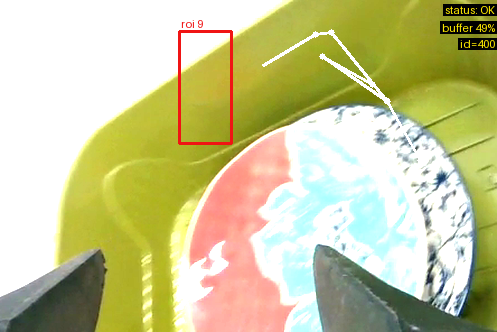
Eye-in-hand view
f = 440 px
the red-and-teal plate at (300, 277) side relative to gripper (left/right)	Right
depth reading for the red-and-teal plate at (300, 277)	33 cm
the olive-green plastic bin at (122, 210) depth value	45 cm
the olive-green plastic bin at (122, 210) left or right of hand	Left
